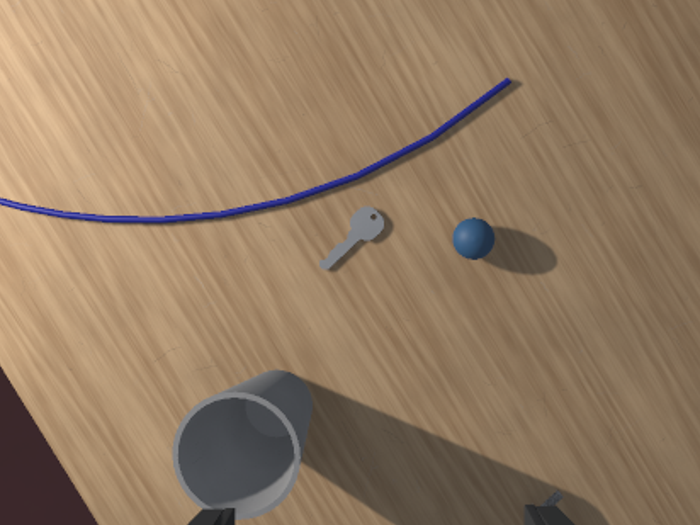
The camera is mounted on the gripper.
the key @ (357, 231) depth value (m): 0.405
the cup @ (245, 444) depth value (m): 0.399
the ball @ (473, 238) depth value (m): 0.374
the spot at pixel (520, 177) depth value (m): 0.395
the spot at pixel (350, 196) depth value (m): 0.408
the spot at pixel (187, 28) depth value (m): 0.414
